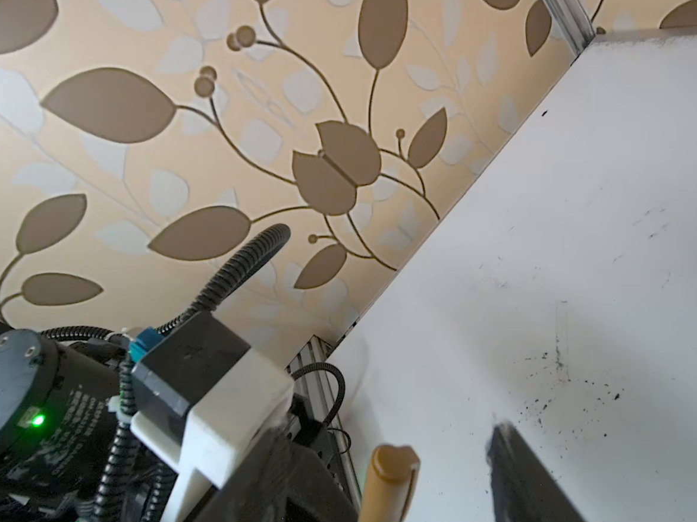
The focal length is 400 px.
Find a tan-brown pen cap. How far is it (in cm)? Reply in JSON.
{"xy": [391, 485], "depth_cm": 10.9}
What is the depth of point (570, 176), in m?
0.55
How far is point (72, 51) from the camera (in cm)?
52.1
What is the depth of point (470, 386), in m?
0.47
